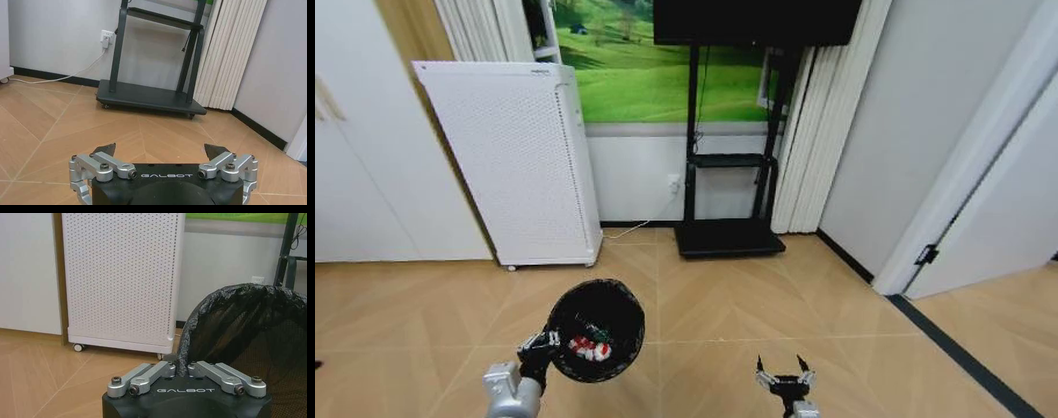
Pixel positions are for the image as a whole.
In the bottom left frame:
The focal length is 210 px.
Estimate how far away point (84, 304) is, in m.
1.073
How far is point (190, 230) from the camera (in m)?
1.408
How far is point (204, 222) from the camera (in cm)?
138.4
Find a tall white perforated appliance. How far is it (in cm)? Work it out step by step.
Location: (122, 259)
Opposite edges: (65, 266), (179, 266)
Size in the image = 179 - 65 = 114 px
True size ≈ 56.6 cm
Distance = focal length * true size / size in the image = 210 * 56.6 / 114 = 104.3 cm
